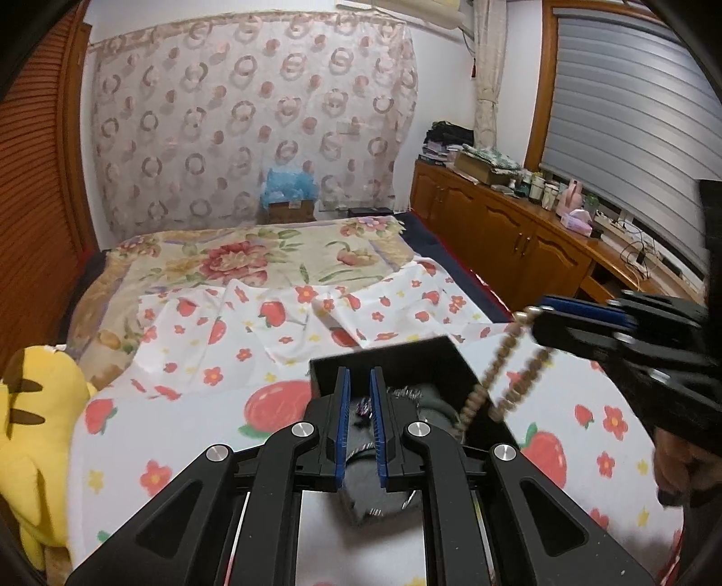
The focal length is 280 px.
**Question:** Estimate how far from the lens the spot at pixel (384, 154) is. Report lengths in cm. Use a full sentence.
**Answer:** In camera coordinates, the spot at pixel (384, 154) has a depth of 182.6 centimeters.

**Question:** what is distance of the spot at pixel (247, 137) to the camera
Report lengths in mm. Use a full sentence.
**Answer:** Along the camera's viewing axis, the spot at pixel (247, 137) is 1459 millimeters out.

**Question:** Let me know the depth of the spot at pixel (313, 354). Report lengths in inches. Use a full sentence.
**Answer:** The camera is separated from the spot at pixel (313, 354) by 23.9 inches.

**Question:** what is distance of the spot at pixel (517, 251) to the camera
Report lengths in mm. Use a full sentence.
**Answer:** The camera sees the spot at pixel (517, 251) at a depth of 1304 millimeters.

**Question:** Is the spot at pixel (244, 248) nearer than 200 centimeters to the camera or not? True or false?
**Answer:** true

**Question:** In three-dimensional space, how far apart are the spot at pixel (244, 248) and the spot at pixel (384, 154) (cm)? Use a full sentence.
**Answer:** Between the spot at pixel (244, 248) and the spot at pixel (384, 154), the distance is 135.5 centimeters.

